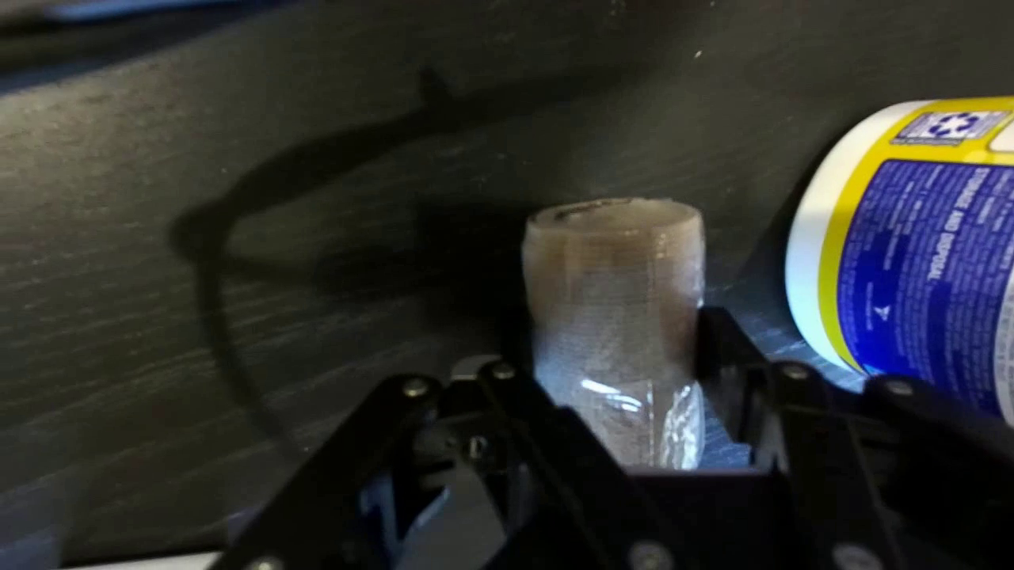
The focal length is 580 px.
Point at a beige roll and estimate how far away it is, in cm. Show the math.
Position in the image: (614, 250)
Edges: (534, 333), (694, 333)
Size in the image = 694 - 534 = 160 px
True size: about 4.4 cm
Distance = focal length * true size / size in the image = 580 * 4.4 / 160 = 15.9 cm
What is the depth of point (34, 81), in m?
0.131
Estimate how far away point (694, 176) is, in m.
0.198
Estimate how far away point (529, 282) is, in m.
0.164
